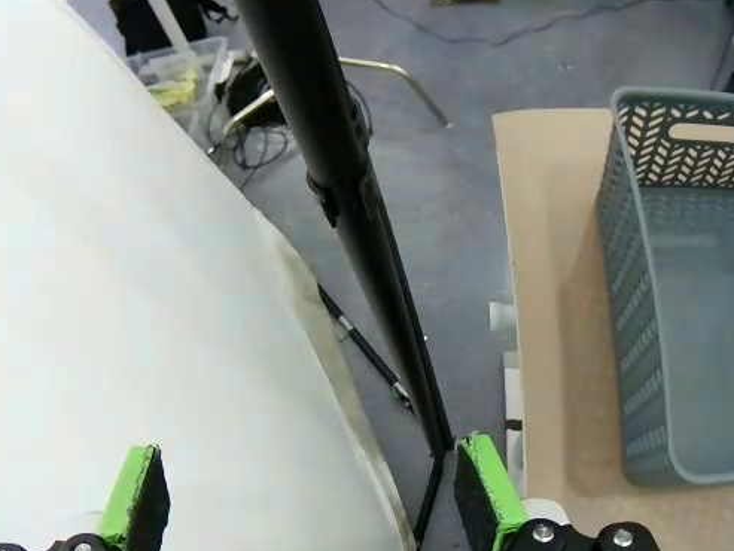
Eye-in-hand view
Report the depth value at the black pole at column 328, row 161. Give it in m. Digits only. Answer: 0.226
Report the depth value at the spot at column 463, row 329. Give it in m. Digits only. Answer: 1.381
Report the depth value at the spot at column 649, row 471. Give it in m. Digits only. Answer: 0.327
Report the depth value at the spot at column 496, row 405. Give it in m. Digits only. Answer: 1.284
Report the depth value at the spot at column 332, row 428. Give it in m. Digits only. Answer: 1.091
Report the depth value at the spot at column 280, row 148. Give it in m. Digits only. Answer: 1.751
